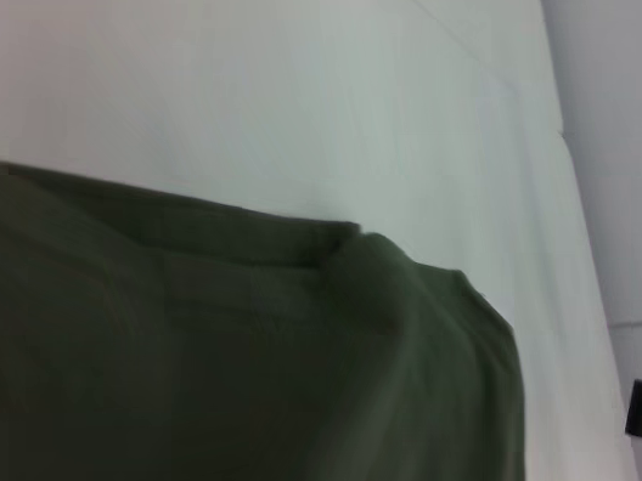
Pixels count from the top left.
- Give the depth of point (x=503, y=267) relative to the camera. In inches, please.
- 20.4 inches
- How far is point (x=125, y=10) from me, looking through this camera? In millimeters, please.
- 248 millimeters
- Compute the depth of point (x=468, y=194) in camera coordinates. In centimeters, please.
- 49.1 centimeters
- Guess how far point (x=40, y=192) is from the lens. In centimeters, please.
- 20.1 centimeters
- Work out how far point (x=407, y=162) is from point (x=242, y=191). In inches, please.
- 6.4 inches
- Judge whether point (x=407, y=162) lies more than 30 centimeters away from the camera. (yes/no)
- Yes
